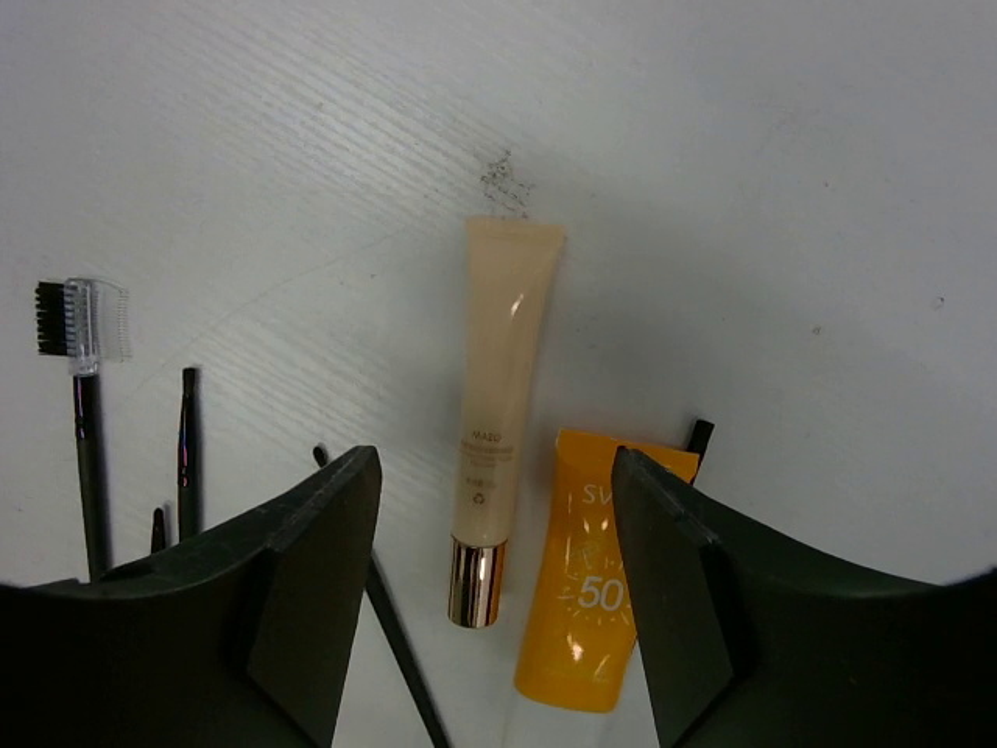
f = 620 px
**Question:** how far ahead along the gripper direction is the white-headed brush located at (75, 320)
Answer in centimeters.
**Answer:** Around 4.8 cm to go.

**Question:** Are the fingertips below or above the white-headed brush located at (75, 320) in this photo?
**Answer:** The fingertips appear below the white-headed brush located at (75, 320) in the photo.

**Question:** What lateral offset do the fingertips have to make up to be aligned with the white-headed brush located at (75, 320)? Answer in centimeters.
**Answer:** Roughly 12.6 cm to the left for the white-headed brush located at (75, 320).

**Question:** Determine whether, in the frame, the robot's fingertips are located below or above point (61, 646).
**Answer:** In the frame, the robot's fingertips are above point (61, 646).

